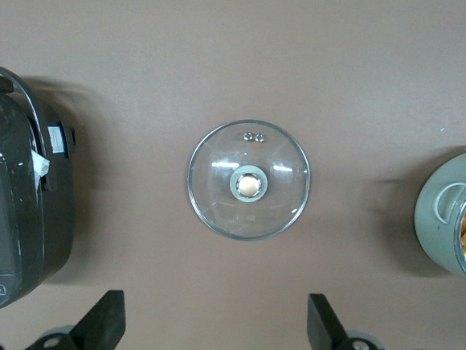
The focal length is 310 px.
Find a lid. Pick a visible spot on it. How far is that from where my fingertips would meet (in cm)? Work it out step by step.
Where the fingertips would meet: at (216, 310), depth: about 16.4 cm
Lid: at (248, 179), depth: about 55.8 cm
Forward = object depth - fingertip depth = 55.8 - 16.4 = 39.4 cm
Right of the fingertips: about 3.2 cm
Down from the fingertips: about -8.6 cm
Total distance = sqrt(forward^2 + right^2 + down^2) = sqrt(39.4^2 + 3.2^2 + (-8.6)^2) = 40.5 cm
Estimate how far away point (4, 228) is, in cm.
45.0
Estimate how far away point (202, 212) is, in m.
0.625
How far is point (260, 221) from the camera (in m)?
0.629
